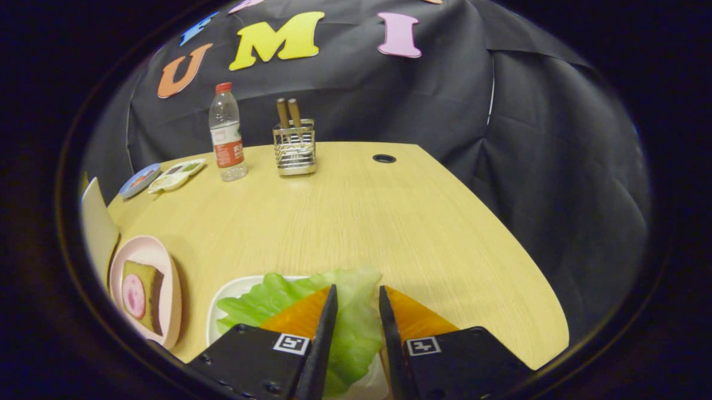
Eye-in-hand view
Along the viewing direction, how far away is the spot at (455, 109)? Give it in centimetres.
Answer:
61.5 cm
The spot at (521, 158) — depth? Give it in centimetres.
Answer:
46.3 cm
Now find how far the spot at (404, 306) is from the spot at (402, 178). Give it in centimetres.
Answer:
32.0 cm
